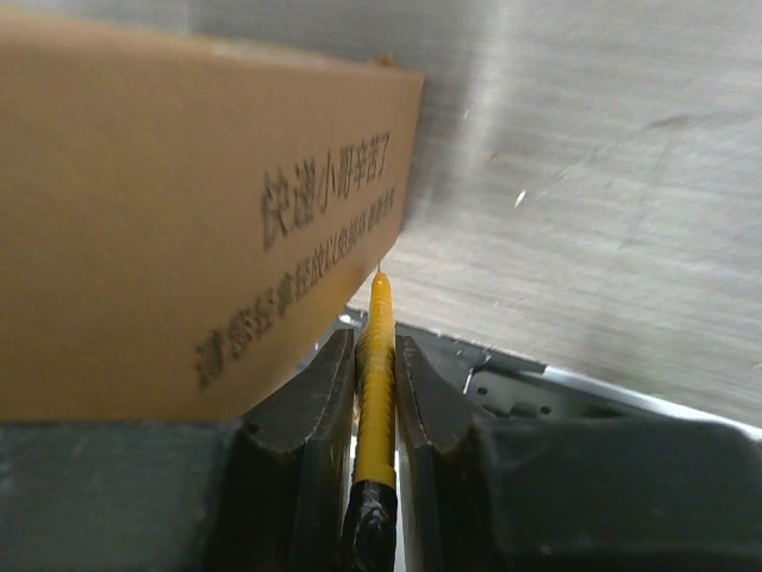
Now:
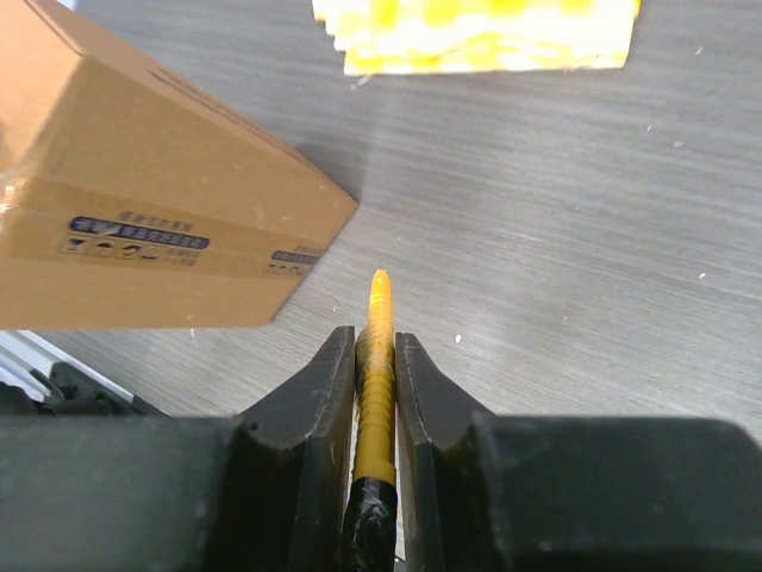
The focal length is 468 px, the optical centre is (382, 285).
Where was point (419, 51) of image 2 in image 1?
out of view
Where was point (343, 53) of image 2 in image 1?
out of view
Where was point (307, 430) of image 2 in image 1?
on the gripper
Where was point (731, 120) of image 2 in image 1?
out of view
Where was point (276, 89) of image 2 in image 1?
out of view
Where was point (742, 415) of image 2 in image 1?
out of view
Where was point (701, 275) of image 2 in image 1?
out of view
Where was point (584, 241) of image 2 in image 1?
out of view
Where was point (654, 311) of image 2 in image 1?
out of view
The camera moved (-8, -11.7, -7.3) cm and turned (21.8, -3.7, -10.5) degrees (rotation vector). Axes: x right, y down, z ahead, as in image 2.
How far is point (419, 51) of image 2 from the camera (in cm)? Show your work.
In image 1: out of view, so can't triangulate
Depth ≈ 37.2 cm
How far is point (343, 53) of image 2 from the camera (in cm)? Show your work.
In image 1: out of view, so can't triangulate
Depth ≈ 42.0 cm
